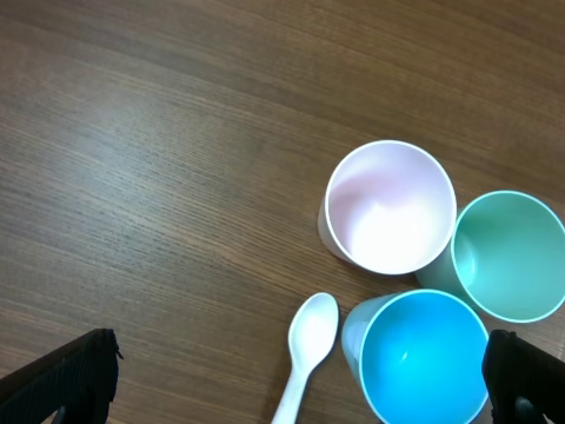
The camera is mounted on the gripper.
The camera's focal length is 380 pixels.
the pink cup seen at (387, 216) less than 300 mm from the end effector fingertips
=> yes
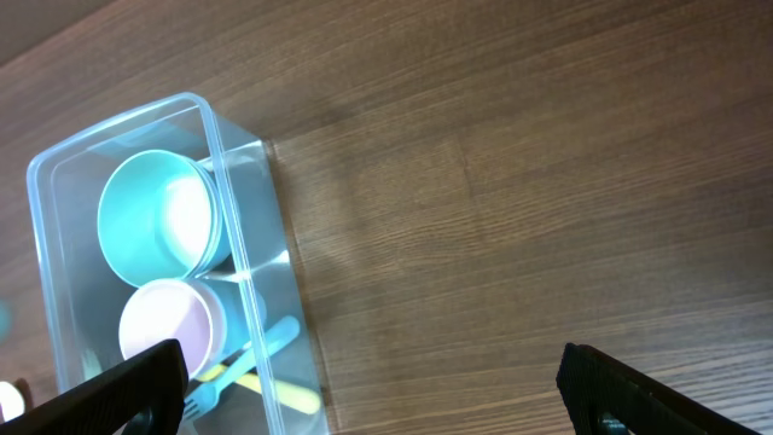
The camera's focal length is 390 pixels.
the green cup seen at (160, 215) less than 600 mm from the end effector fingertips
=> yes
